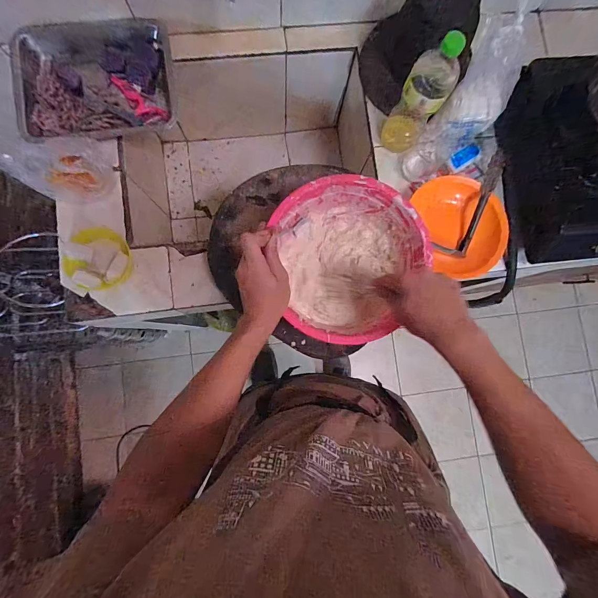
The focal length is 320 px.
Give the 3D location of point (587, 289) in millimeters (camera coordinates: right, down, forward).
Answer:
(1278, -43, 1406)

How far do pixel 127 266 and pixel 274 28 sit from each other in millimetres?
585

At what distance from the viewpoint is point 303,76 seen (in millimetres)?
767

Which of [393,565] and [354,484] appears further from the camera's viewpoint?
[354,484]

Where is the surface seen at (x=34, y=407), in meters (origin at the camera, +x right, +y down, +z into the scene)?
(-0.909, 0.374, 1.091)

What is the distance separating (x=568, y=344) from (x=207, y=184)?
66.94 inches

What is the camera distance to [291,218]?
1.770 feet

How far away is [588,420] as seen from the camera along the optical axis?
139.2cm

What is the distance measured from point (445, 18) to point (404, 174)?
0.826ft

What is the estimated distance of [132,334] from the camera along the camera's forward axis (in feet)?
3.39

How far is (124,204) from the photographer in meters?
0.65

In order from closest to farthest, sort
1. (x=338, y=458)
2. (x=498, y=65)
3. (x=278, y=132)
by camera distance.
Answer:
(x=338, y=458), (x=498, y=65), (x=278, y=132)

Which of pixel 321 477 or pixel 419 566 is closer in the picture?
pixel 419 566

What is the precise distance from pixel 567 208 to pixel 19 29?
1102 mm

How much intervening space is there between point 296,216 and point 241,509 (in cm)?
42.9

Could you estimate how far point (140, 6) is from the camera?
614 millimetres

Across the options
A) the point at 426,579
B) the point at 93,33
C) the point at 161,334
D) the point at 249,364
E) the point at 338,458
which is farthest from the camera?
the point at 161,334

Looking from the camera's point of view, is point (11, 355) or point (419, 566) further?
point (11, 355)

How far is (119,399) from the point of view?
4.260 ft

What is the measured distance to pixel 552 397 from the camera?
59.52 inches

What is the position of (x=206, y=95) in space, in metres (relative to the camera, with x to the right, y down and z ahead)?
(-0.220, -0.486, 0.758)

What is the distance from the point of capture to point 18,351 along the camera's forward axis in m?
1.01

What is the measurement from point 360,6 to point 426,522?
887 millimetres
